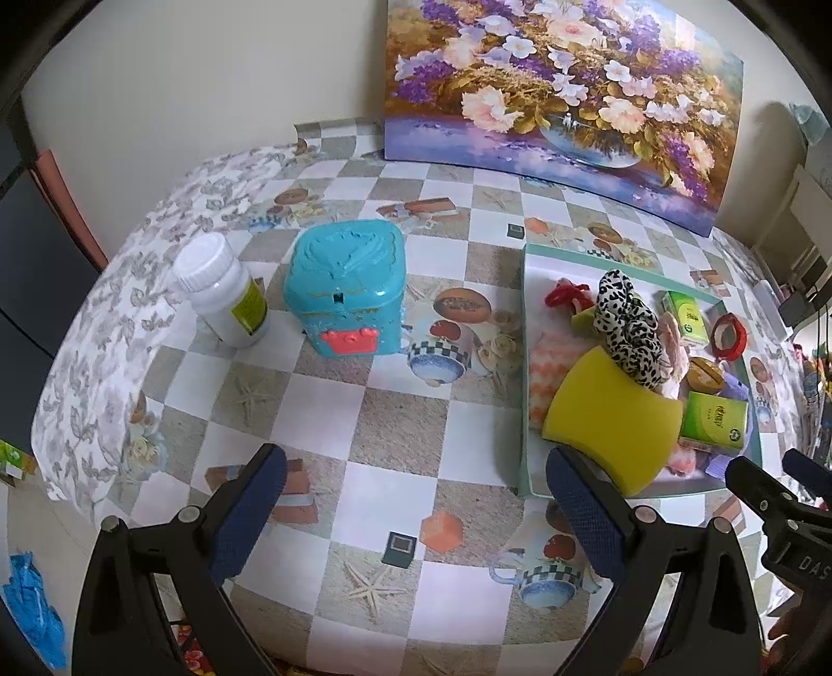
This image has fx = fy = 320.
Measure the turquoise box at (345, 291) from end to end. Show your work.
Actual size ≈ 10.4 cm
Edges: (343, 221), (347, 356)
Size in pixels = √((347 − 343)² + (356 − 221)²) = 135 px
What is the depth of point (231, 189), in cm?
42.7
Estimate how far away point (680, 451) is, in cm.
18.4
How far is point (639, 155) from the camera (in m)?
0.324
